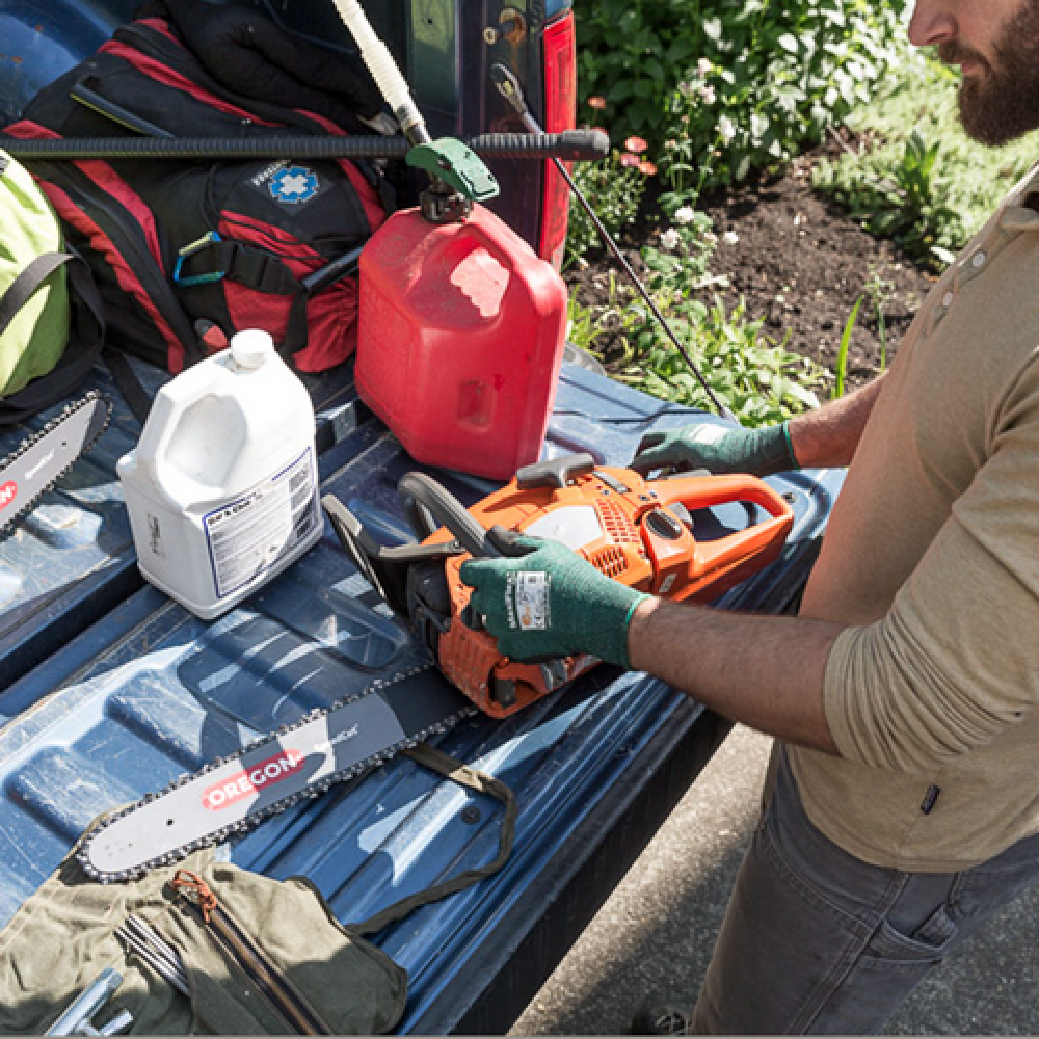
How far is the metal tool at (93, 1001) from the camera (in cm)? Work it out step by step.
Edge pixels: (114, 968), (50, 1035)
Actual span across the line of sight ≈ 12.8 cm
Apparent span = √((114 - 50)² + (1035 - 968)²) = 93 px
Focal length ≈ 1200 px
Depth = focal length · actual span / apparent span = 1200 · 12.8 / 93 = 165.2 cm
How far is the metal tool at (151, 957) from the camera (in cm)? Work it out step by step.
Edge pixels: (117, 928), (190, 994)
Actual span across the line of sight ≈ 14.4 cm
Apparent span = √((190 - 117)² + (994 - 928)²) = 98 px
Depth = focal length · actual span / apparent span = 1200 · 14.4 / 98 = 176.3 cm
